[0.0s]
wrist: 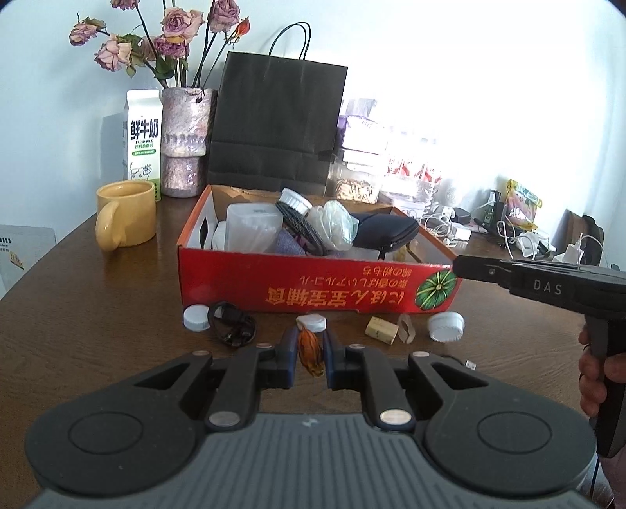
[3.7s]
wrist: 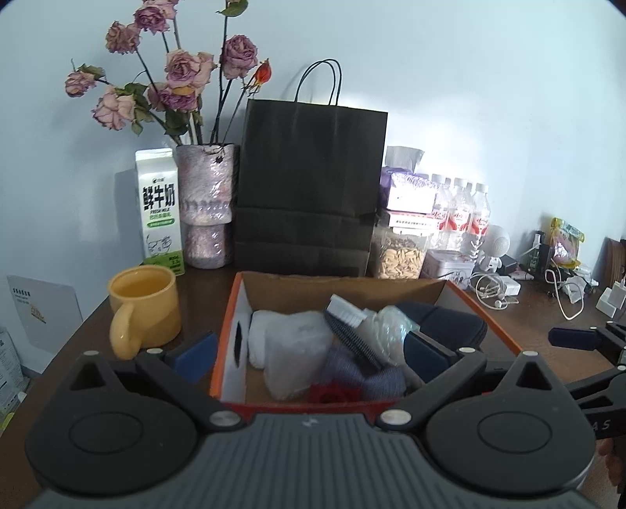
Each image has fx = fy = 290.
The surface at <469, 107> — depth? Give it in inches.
21.8 inches.
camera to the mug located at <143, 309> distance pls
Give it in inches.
11.8 inches.
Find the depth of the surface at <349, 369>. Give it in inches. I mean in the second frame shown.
10.7 inches.
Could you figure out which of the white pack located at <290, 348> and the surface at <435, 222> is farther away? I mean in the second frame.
The surface at <435, 222>.
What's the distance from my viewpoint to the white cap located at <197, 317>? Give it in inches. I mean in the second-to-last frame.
10.1 inches.
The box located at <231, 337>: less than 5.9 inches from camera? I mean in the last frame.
Nope.
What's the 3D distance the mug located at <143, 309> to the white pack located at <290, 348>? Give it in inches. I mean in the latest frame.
7.2 inches.
